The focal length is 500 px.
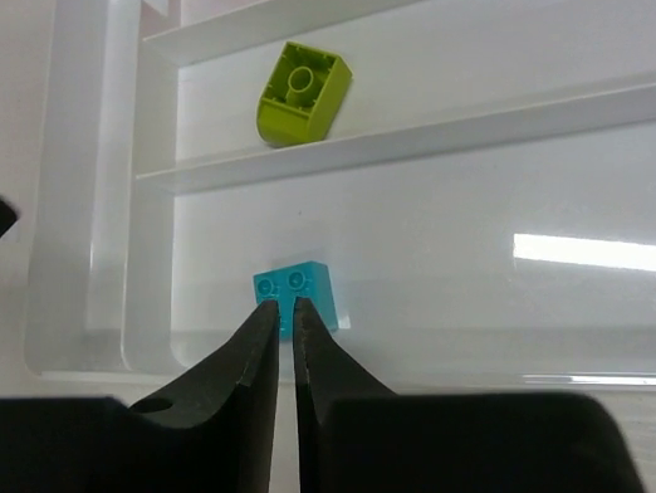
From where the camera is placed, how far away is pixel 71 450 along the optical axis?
0.034 m

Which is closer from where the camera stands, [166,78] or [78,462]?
[78,462]

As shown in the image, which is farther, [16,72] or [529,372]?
[16,72]

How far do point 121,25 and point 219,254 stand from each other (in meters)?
0.183

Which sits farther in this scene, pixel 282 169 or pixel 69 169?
pixel 69 169

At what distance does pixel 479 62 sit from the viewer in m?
0.231

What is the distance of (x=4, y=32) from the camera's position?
1.249 feet

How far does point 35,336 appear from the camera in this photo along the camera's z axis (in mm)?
265

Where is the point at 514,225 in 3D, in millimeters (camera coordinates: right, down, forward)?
(79, -9, 214)

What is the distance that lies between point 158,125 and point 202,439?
0.247 m

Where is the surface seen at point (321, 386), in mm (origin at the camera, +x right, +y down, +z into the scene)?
(-1, 23, 83)

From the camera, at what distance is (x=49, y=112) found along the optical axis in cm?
28.4

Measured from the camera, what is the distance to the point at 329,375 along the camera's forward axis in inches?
3.48

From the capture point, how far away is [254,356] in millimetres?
99

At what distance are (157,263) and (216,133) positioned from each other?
8.0 cm

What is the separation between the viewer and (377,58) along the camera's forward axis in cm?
25.0

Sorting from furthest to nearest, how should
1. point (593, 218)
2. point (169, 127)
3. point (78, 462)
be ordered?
point (169, 127) > point (593, 218) > point (78, 462)

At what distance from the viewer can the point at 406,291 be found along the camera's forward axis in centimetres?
22.7

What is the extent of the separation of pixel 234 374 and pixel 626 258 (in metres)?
0.172

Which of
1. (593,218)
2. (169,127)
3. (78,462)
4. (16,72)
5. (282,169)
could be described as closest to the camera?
(78,462)

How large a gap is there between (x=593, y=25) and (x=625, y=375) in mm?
145

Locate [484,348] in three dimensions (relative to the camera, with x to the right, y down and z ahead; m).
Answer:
(0.065, 0.043, 0.211)
